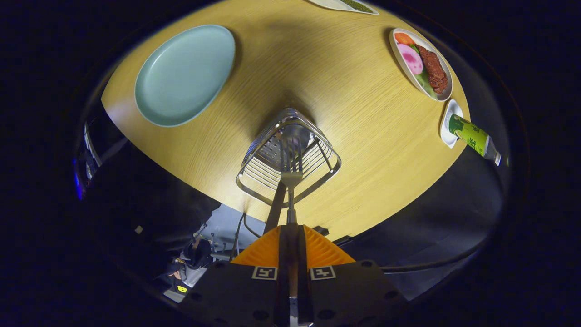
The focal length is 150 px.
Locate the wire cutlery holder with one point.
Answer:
(270, 149)

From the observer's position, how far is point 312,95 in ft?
0.591

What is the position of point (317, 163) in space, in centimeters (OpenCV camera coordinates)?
(4.0, -1.1, 25.1)

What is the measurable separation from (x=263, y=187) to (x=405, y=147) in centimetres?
29.9

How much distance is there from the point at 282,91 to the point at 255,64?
0.061m

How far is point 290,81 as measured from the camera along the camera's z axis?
0.544 feet

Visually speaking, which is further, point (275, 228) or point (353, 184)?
point (353, 184)

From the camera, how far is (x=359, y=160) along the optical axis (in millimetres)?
247

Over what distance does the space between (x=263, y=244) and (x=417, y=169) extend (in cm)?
37.4

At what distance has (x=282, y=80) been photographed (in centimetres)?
16.5

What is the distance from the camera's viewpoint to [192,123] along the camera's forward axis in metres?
0.190

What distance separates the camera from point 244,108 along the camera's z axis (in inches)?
7.32

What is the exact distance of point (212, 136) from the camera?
20.8 cm

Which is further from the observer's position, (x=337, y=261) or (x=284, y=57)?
(x=284, y=57)

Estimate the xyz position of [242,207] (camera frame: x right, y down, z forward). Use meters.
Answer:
(-0.114, 0.095, 0.302)

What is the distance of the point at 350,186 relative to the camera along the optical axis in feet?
0.941

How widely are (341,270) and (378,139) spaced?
9.31 inches

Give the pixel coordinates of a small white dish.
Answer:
(448,137)

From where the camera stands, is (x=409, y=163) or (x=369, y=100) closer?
(x=369, y=100)
